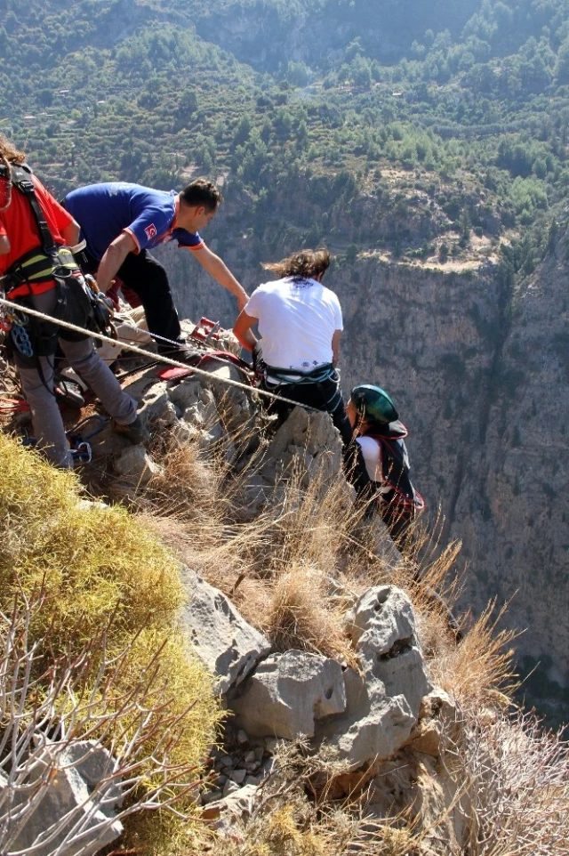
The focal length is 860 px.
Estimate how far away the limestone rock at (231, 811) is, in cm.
270.9
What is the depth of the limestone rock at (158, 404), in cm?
430.1
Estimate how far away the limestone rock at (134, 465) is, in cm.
392.6
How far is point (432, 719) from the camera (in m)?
3.539
